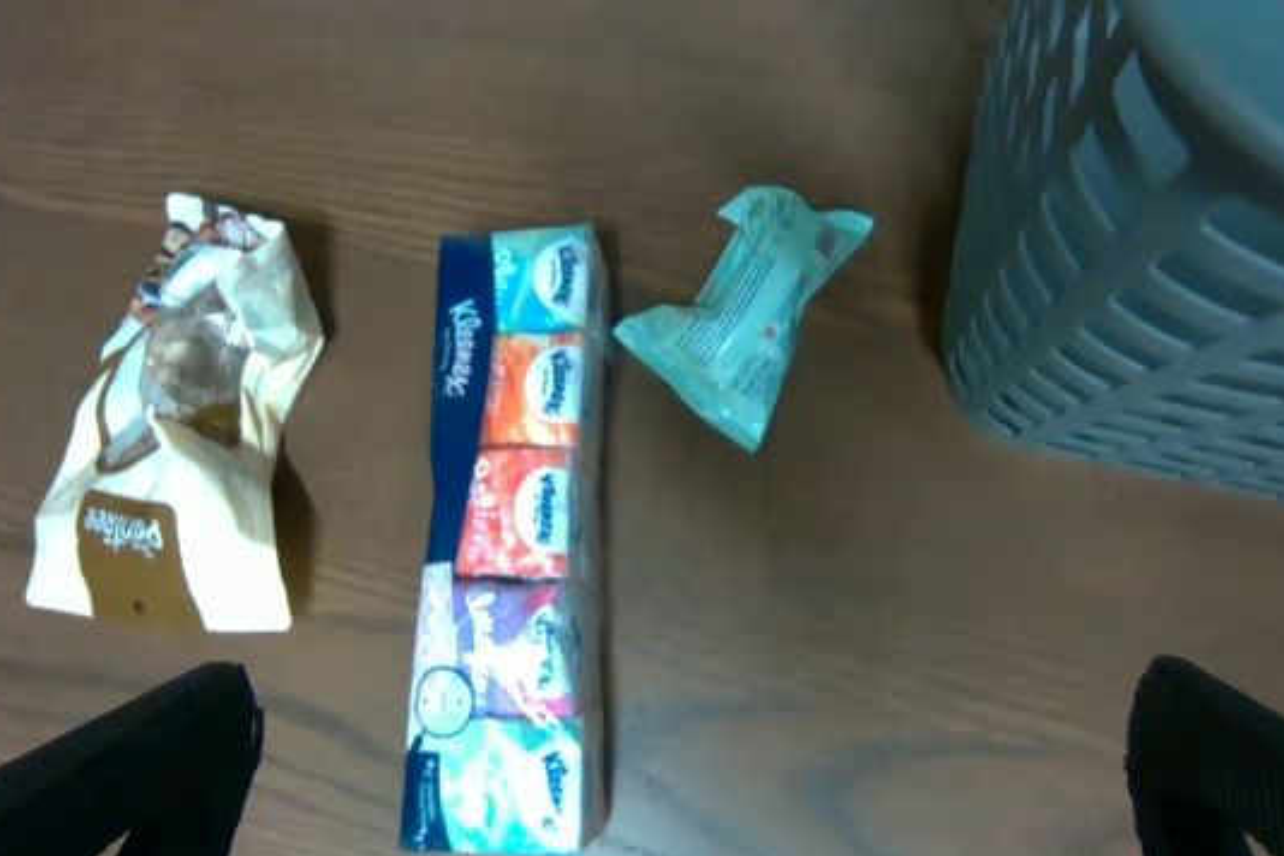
<question>Which direction should the long Kleenex tissue pack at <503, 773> be nudged, left or right, to bring it sideways toward the pale green wipes packet at <715, 345> in the picture?
A) left
B) right</question>
<answer>B)</answer>
<question>Hauling the long Kleenex tissue pack over to the pale green wipes packet at <715, 345>, which side of the long Kleenex tissue pack is the trailing side, left or right?
A) left
B) right</question>
<answer>A)</answer>
